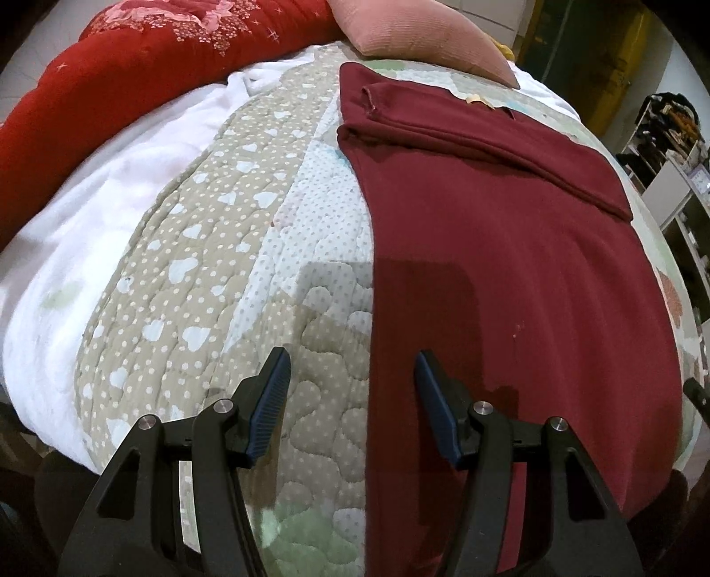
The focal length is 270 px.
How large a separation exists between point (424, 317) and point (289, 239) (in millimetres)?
84

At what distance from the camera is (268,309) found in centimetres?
12.9

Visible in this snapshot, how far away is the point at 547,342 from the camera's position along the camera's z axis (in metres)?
0.118

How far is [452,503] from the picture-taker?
0.086 meters

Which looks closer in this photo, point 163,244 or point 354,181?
point 163,244

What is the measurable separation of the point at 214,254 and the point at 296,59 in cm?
47.4

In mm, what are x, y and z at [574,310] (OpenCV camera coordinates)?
(145, 12, 134)

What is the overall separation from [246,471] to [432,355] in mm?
94

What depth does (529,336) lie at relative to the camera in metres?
0.120

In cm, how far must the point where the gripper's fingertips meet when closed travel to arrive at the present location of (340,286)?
3.8

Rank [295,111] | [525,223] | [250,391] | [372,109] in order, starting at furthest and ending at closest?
1. [295,111]
2. [372,109]
3. [525,223]
4. [250,391]

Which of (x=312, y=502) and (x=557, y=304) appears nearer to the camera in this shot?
(x=312, y=502)

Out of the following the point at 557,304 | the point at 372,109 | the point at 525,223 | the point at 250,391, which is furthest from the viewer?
the point at 372,109

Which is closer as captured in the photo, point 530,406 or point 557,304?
point 530,406

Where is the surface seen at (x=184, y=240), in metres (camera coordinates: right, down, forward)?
(-0.100, -0.030, 0.142)

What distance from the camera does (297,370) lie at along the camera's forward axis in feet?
0.383

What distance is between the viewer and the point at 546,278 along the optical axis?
0.468 ft

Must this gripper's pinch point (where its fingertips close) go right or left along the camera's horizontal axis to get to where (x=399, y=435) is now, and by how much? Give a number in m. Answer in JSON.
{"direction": "right", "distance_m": 0.021}

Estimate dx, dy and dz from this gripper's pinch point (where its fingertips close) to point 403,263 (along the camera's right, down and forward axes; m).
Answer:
(0.027, -0.049, 0.011)

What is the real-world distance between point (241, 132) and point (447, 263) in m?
0.206

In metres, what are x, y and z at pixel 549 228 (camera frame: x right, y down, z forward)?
(0.153, -0.048, 0.167)

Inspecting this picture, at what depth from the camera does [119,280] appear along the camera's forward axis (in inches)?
4.71

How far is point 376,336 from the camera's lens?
0.412ft

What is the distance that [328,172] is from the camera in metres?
0.186

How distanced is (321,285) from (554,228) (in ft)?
0.601

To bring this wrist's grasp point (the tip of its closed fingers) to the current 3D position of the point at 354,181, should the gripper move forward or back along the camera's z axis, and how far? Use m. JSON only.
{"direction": "forward", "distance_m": 0.051}
